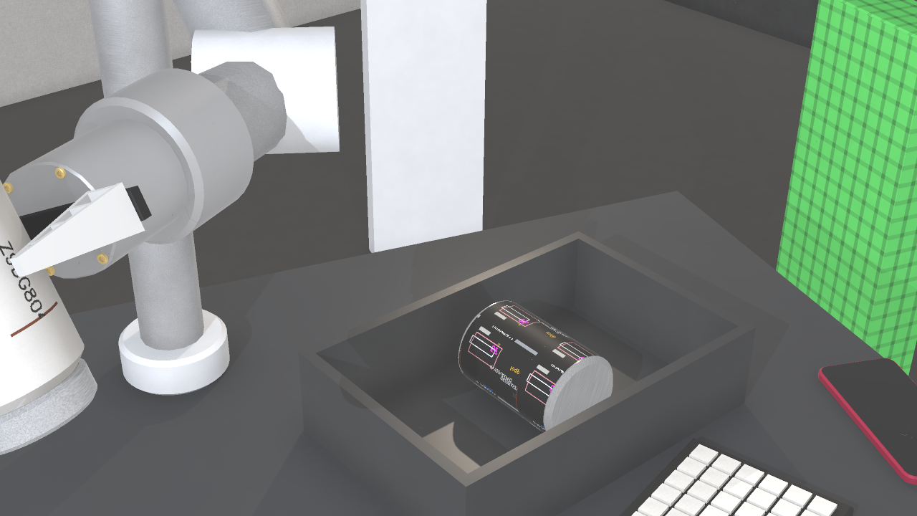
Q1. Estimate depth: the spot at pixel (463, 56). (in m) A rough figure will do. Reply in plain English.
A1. The camera is separated from the spot at pixel (463, 56) by 2.82 m.

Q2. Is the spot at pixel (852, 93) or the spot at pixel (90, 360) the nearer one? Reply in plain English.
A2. Between the spot at pixel (852, 93) and the spot at pixel (90, 360), the lens is nearest to the spot at pixel (90, 360).

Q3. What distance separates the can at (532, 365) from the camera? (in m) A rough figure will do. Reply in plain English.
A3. The range from the camera to the can at (532, 365) is 0.96 m.

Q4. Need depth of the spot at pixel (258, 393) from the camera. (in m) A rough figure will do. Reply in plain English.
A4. The estimated depth of the spot at pixel (258, 393) from the camera is 1.04 m.

